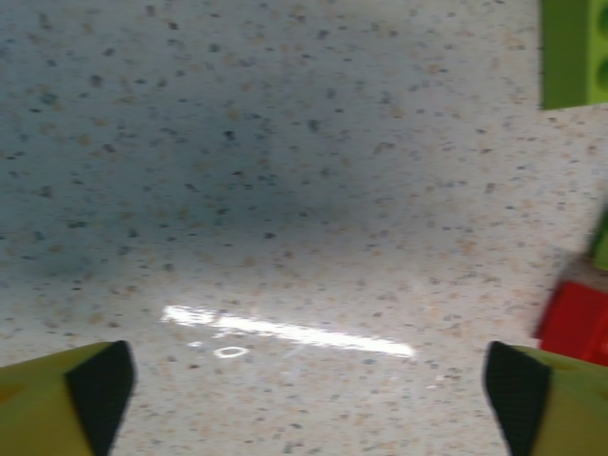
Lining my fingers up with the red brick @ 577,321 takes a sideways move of 4.2 inches to the right.
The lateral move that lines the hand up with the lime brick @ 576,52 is 3.5 inches to the right.
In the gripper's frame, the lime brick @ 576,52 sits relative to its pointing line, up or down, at 2.7 inches up.
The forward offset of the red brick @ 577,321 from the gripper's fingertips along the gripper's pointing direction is 1.8 inches.
